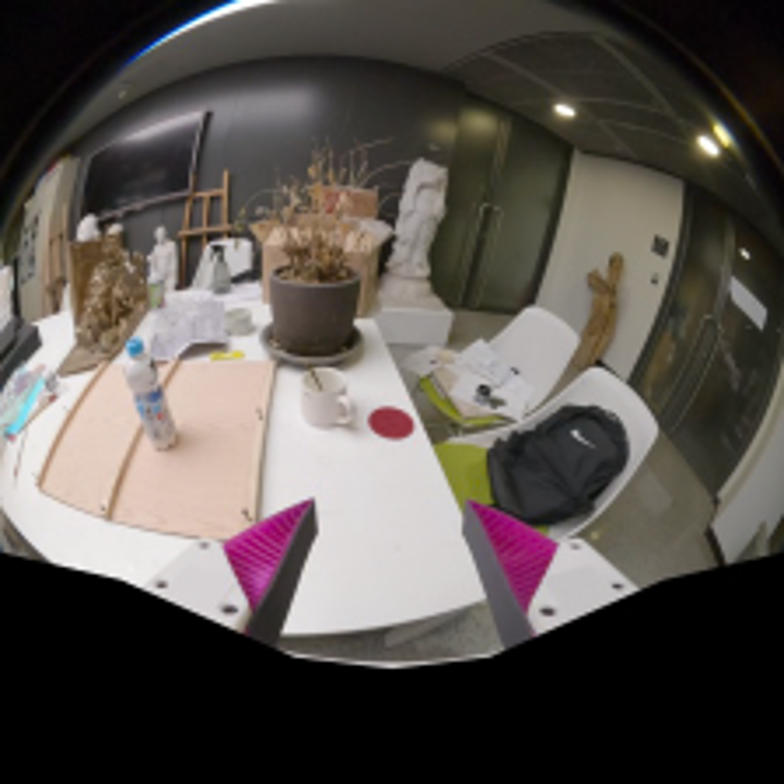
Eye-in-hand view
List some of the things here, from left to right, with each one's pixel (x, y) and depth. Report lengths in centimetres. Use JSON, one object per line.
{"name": "plastic water bottle", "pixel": [141, 376], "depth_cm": 34.1}
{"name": "white statue", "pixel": [162, 260], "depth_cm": 176.7}
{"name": "gray plant pot", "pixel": [309, 320], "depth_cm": 65.0}
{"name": "white mug", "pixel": [323, 393], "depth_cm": 51.6}
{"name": "cardboard box", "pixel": [362, 253], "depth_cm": 88.6}
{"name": "red round coaster", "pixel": [390, 421], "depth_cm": 60.4}
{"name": "white statue", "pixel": [421, 211], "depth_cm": 203.2}
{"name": "white chair", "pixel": [537, 341], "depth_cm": 127.0}
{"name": "black backpack", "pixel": [547, 474], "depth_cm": 78.2}
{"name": "white chair", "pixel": [596, 386], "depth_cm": 87.2}
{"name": "brown wooden sculpture", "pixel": [600, 327], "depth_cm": 265.0}

